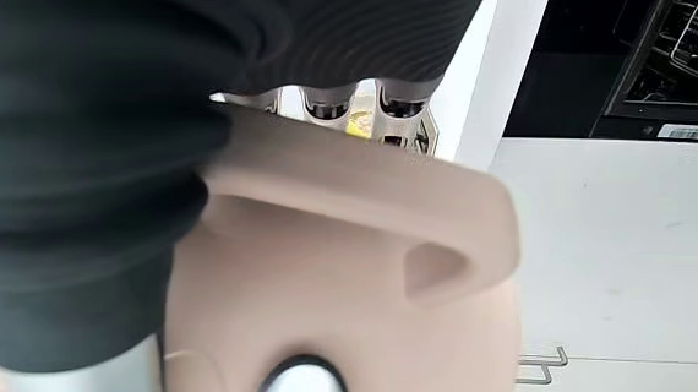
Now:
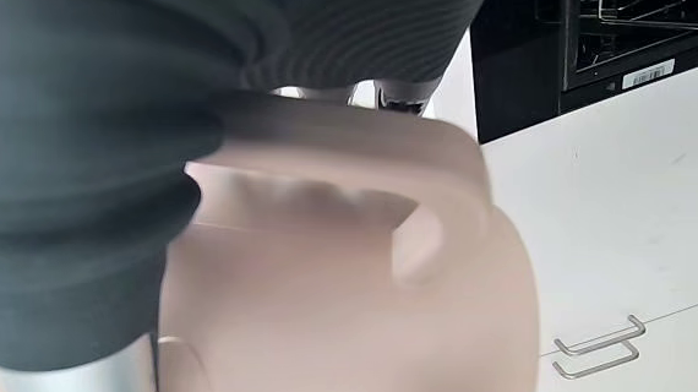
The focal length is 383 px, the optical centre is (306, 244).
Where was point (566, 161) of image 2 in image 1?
[574, 186]
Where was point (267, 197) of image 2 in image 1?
hidden
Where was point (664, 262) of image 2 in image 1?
[612, 312]
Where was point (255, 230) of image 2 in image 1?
hidden
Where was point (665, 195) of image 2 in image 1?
[644, 252]
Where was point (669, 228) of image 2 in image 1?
[632, 283]
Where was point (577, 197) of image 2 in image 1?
[567, 224]
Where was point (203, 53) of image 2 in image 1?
on the gripper
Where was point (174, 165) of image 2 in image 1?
on the gripper
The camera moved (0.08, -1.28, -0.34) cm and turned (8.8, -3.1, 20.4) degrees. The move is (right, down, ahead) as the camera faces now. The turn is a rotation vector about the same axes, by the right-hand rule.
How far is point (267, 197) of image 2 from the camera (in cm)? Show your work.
In image 1: hidden, so can't triangulate
Depth by eye ≈ 10.1 cm
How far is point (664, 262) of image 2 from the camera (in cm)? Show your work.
In image 1: (612, 312)
Lens distortion: small
Without the rotation = (612, 312) rotated by (-8.8, 3.1, -20.4) degrees = (669, 254)
Disparity in y = 254 - 262 = -8 px, too small to triangulate
Depth by eye ≈ 56.0 cm
